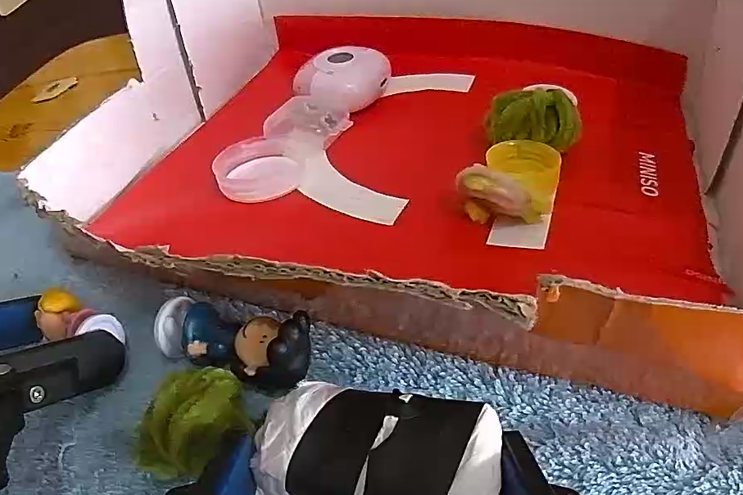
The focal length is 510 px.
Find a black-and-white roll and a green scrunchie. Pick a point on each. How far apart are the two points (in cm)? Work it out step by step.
Black-and-white roll: pixel (415, 464), depth ≈ 10.4 cm
Green scrunchie: pixel (547, 117), depth ≈ 18.9 cm
Difference across the image ≈ 13.0 cm
Depth difference = 18.9 - 10.4 = 8.5 cm
Total distance = √(difference across the image² + depth difference²) = √(13.0² + 8.5²) = 15.5 cm
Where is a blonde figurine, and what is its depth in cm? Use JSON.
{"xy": [61, 317], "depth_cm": 16.3}
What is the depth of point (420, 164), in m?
0.209
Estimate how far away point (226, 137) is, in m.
0.246
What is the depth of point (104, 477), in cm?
13.8
